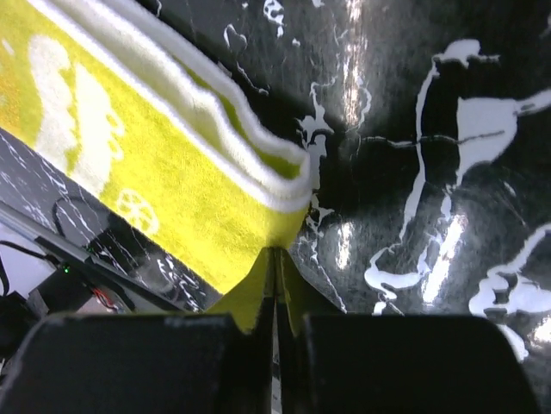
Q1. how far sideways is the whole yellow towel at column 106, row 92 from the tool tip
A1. I'd say 6.6 centimeters to the left.

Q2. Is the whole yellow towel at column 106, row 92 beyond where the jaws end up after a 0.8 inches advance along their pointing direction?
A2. Yes

